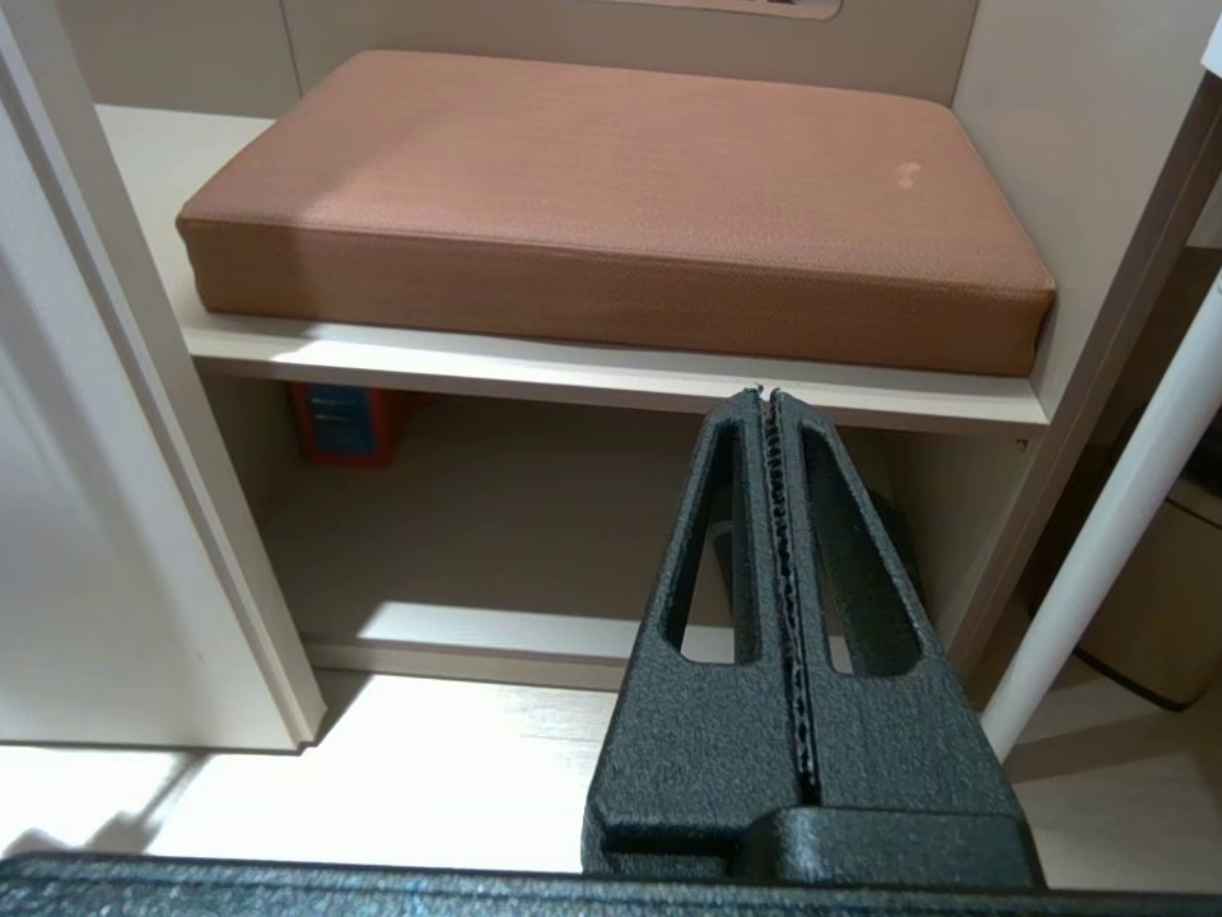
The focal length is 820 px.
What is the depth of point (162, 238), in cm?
74.6
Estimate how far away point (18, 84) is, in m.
0.43
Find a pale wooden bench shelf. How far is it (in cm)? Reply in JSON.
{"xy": [578, 368], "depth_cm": 66.0}
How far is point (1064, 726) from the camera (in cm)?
92.5
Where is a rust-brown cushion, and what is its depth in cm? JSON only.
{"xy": [619, 192], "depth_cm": 68.6}
